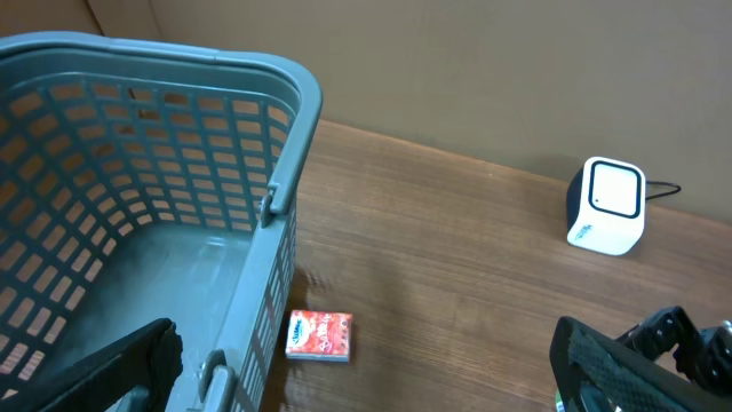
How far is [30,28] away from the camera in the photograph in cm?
49.1

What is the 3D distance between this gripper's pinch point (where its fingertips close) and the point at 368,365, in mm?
375

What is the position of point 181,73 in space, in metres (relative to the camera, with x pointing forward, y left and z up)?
(0.335, 0.169, 0.121)

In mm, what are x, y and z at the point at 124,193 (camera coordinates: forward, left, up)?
(461, 304, 16)

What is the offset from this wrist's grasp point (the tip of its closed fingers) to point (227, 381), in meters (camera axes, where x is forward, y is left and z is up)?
(0.067, 0.061, -0.043)

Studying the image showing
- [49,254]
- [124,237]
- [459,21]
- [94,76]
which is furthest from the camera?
[459,21]

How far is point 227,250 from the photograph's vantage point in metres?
0.491

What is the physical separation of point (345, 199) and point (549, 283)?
1.066ft

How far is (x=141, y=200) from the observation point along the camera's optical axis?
46.6 cm

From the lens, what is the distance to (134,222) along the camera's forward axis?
47.8cm

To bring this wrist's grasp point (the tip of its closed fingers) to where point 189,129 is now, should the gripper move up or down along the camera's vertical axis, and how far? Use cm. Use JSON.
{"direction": "up", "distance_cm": 11.3}

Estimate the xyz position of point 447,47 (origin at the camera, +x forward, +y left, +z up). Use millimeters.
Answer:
(562, -124, 243)

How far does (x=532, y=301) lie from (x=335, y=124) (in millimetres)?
459

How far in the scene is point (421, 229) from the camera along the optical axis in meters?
0.570

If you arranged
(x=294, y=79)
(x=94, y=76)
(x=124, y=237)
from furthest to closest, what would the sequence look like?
1. (x=124, y=237)
2. (x=94, y=76)
3. (x=294, y=79)

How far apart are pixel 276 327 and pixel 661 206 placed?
26.02 inches

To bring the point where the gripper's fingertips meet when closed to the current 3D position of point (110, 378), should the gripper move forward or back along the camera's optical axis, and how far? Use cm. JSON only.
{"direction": "back", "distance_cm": 2.5}

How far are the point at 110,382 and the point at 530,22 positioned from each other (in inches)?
23.16

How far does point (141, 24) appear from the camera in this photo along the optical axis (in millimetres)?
649

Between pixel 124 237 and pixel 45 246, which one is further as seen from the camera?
pixel 124 237

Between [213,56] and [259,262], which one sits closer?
[259,262]

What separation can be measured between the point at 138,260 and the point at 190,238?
0.065m

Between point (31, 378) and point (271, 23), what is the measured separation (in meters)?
0.569

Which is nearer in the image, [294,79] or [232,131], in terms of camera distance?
[294,79]

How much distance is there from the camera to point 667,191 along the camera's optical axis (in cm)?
62.1

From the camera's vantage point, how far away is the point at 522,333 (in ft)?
1.552

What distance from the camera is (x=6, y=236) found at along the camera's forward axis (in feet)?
1.116
